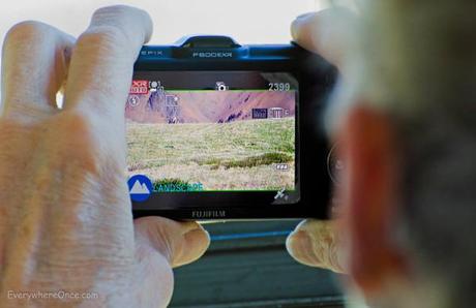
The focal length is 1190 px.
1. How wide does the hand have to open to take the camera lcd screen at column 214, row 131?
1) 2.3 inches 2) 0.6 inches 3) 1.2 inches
1
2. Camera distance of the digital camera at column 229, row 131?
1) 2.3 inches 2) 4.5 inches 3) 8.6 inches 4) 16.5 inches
4
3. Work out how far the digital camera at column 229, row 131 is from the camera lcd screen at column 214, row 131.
0.2 inches.
